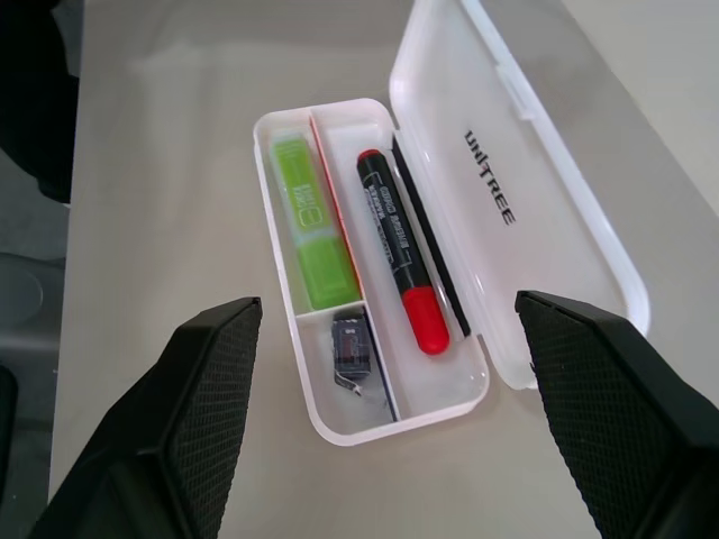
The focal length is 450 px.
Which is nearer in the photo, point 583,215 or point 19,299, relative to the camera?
point 583,215

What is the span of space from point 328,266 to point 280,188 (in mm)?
61

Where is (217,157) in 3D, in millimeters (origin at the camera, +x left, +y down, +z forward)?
(87, -70, 283)

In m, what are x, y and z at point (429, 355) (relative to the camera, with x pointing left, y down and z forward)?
(-0.038, 0.044, 0.223)

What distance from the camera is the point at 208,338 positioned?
73 millimetres

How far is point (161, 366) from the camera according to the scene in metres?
0.067

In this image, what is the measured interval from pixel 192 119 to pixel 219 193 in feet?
0.215

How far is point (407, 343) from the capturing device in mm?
226

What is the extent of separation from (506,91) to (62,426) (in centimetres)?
24.4

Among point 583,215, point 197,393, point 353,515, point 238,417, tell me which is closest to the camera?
point 197,393

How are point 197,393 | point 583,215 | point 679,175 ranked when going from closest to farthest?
point 197,393 < point 583,215 < point 679,175

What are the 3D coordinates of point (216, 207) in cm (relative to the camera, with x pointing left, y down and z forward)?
(8.2, -3.6, 26.6)

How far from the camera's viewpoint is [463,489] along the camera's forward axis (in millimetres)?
204

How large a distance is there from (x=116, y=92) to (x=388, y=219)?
0.705ft

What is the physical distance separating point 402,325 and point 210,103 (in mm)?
203

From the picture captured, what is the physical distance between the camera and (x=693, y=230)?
0.936 feet

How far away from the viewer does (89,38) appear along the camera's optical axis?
0.330 m

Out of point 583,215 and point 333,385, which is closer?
point 583,215

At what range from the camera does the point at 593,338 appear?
7.2 cm

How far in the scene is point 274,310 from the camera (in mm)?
239

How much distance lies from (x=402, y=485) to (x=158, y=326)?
0.475 feet

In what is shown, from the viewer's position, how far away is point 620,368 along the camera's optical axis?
6.6cm

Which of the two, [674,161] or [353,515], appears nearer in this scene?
[353,515]
